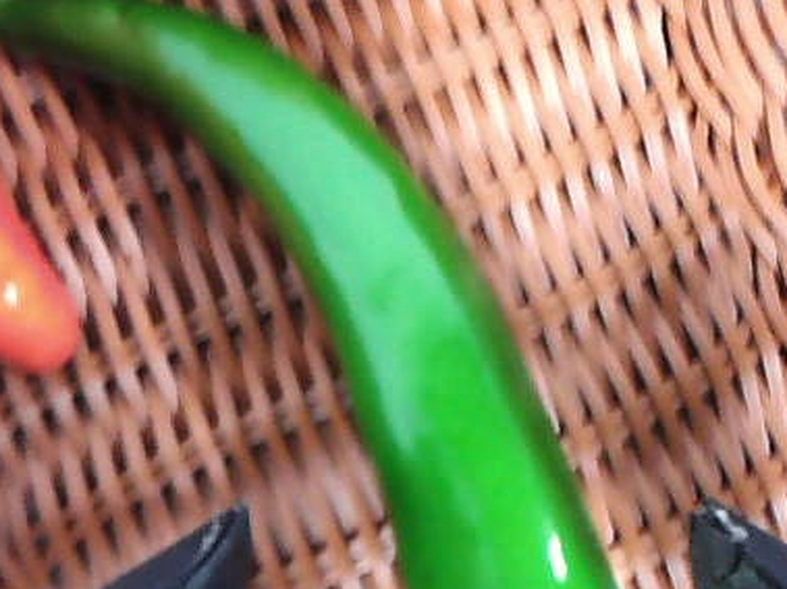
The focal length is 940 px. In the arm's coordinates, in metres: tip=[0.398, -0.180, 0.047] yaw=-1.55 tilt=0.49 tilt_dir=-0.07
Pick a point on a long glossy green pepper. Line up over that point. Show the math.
Long glossy green pepper: at (420, 345)
Going straight down, the gripper lands at: (473, 535)
Offset right in the picture ≈ -0.007 m
Offset up in the picture ≈ 0.025 m
Picture right, in the arm's axes = (cos(yaw), sin(yaw)) = (cos(-1.55), sin(-1.55)) = (0.021, -1.000)
Picture up, in the arm's axes = (-sin(yaw), cos(yaw)) = (1.000, 0.021)
Move = offset right × picture right + offset up × picture up = -0.007 × (0.021, -1.000) + 0.025 × (1.000, 0.021) = (0.025, 0.008) m
Goal = tip + move = (0.398, -0.180) + (0.025, 0.008) = (0.423, -0.172) m
Distance to move = √(0.025² + 0.008²) = 0.026 m
Already lined up (within 0.02 m)? 0.026 ≥ 0.02, so no
